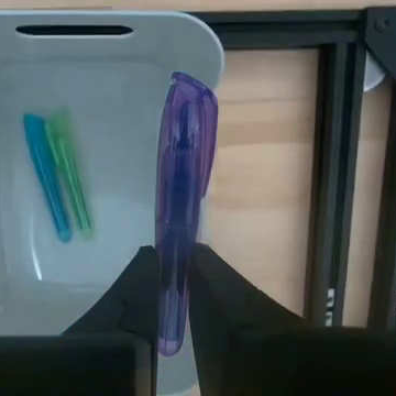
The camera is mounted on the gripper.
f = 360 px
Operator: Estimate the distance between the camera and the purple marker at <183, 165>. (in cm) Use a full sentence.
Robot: The camera depth at the purple marker at <183, 165> is 9.6 cm.
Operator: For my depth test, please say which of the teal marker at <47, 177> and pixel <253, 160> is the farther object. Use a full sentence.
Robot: Of the teal marker at <47, 177> and pixel <253, 160>, the one with the larger depth is pixel <253, 160>.
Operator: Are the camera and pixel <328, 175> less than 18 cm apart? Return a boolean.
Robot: false
